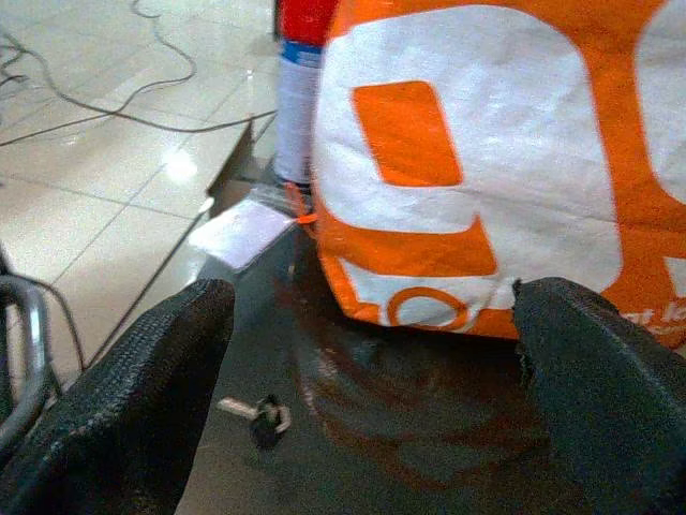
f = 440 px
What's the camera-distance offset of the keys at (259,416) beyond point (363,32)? approximately 4.3 centimeters
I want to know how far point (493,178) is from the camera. approximately 23.3 centimeters
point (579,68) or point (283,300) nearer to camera point (579,68)
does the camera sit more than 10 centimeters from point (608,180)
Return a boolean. true
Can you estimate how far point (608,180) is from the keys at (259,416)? approximately 23.9 centimeters
